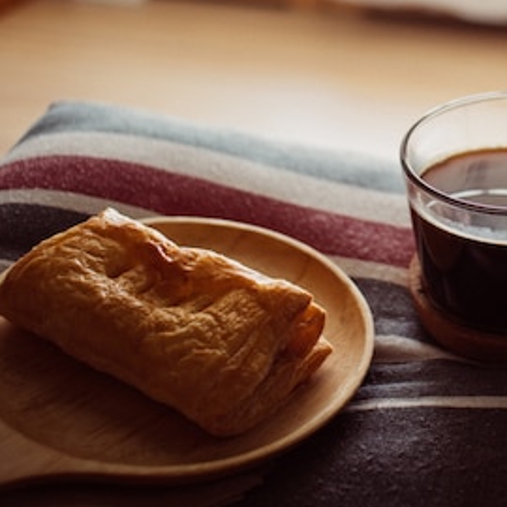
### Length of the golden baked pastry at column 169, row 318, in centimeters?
11.2 cm

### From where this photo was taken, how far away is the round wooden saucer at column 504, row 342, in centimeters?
66.1 cm

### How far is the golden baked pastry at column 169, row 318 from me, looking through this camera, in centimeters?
62.1 cm

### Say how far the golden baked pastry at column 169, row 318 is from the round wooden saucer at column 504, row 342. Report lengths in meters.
0.127 m

